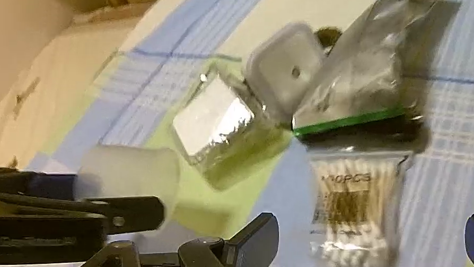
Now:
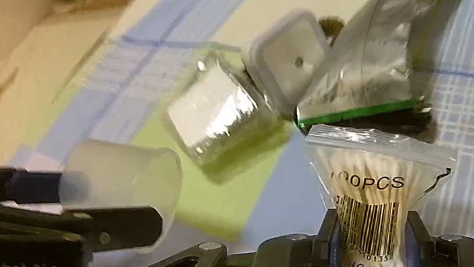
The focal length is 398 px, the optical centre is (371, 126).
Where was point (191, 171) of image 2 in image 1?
[193, 177]
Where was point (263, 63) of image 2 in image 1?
[260, 75]
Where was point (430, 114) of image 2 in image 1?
[422, 122]
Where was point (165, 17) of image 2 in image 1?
[175, 29]
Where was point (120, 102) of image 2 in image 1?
[131, 112]
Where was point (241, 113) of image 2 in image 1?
[239, 122]
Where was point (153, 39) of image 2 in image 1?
[163, 51]
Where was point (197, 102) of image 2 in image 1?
[199, 113]
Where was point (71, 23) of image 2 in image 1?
[90, 33]
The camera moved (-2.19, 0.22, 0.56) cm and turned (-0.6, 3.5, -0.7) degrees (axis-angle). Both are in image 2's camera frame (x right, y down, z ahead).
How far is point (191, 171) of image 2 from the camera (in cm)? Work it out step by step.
In image 1: (193, 177)
Lens distortion: too large to triangulate
Depth ≈ 27.6 cm
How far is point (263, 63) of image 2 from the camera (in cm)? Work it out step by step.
In image 1: (260, 75)
Lens distortion: small
With the camera's turn undone = (260, 75) rotated by (0.6, -3.5, 0.7) degrees = (234, 68)
Parallax in x = 234 − 263 = -29 px
Pixels from centre = 234 − 371 = -137 px
Depth = (focal length × move right − pixels from centre × move ahead) ÷ parallax = (398 × (-2.19) − (-137) × 0.56) ÷ (-29) = (-871.62 − (-76.72)) ÷ (-29) = -794.9 ÷ (-29) = 27.4 cm
